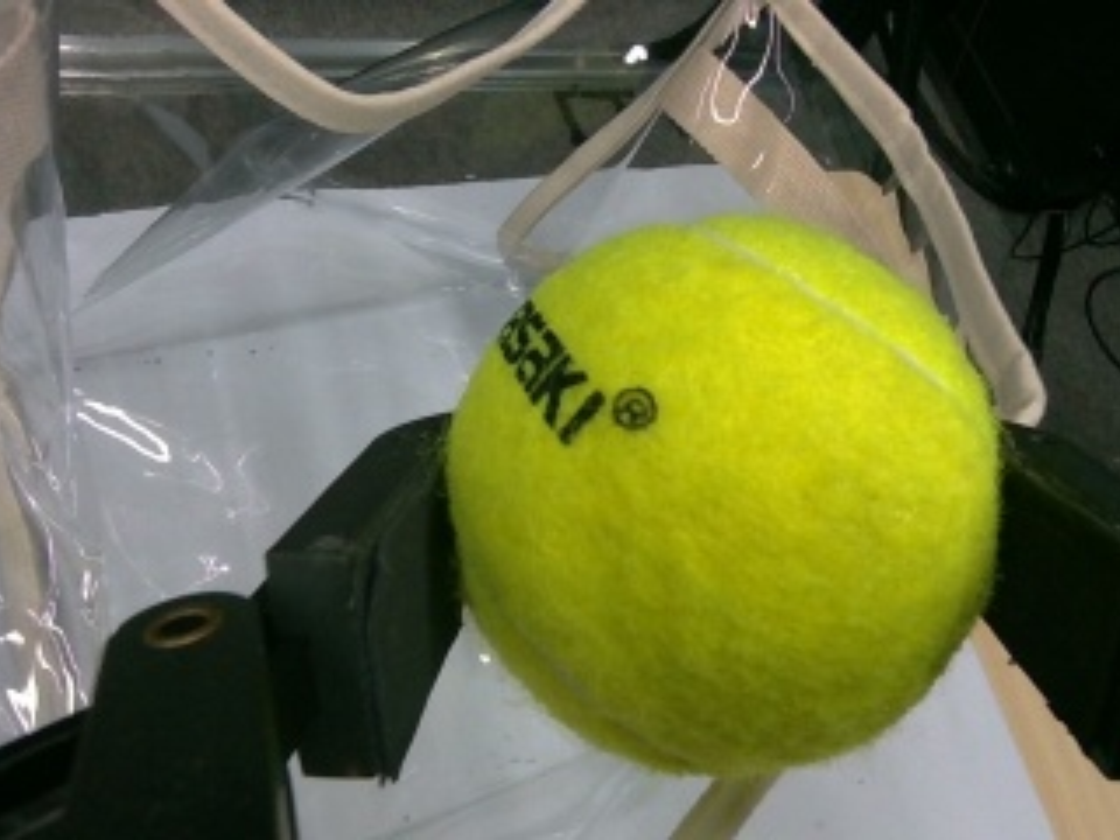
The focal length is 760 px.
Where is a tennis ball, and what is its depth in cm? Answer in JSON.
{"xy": [719, 449], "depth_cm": 6.9}
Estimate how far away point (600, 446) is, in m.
0.073
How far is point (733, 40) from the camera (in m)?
0.260
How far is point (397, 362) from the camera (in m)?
0.329
